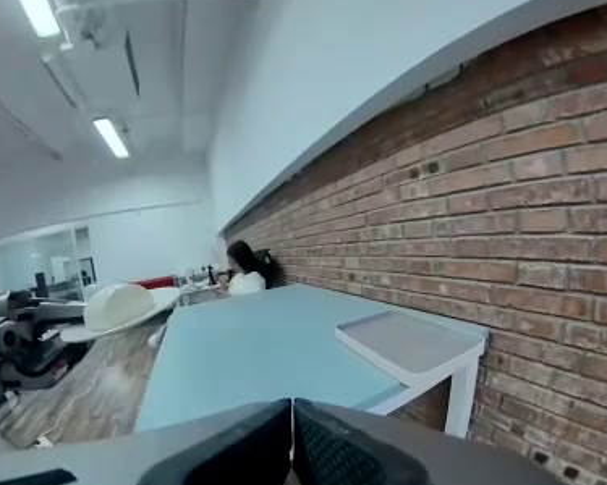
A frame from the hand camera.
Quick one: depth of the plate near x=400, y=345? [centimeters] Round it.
49 cm
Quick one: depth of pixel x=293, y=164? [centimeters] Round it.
125 cm
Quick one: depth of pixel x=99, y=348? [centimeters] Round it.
263 cm
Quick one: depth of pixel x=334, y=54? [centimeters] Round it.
80 cm
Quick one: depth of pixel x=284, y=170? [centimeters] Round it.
135 cm
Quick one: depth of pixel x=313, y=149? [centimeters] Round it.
109 cm
